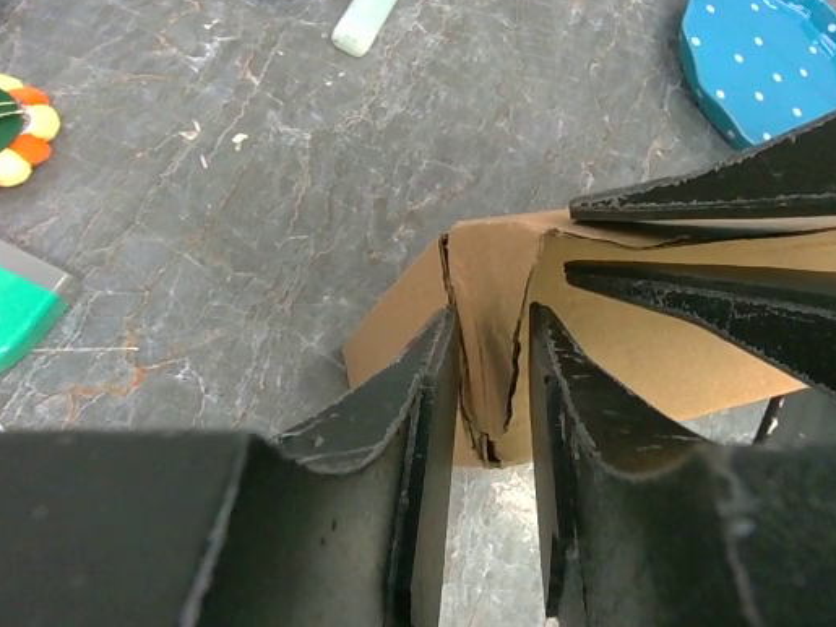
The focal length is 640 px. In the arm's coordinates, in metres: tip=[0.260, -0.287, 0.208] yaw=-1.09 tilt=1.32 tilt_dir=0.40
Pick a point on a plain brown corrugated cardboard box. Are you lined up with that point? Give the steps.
Plain brown corrugated cardboard box: pixel (487, 267)
Going straight down, the gripper lands at: (492, 320)
Offset right in the picture ≈ -0.003 m
Offset up in the picture ≈ 0.012 m
Picture right, in the arm's axes = (cos(yaw), sin(yaw)) = (cos(-1.09), sin(-1.09)) = (0.462, -0.887)
Picture up, in the arm's axes = (-sin(yaw), cos(yaw)) = (0.887, 0.462)
Move = offset right × picture right + offset up × picture up = -0.003 × (0.462, -0.887) + 0.012 × (0.887, 0.462) = (0.009, 0.008) m
Target = tip + move = (0.260, -0.287) + (0.009, 0.008) = (0.269, -0.279) m
Length of the move = √(0.009² + 0.008²) = 0.012 m
Lined up (within 0.02 m)? 0.012 < 0.02, so yes
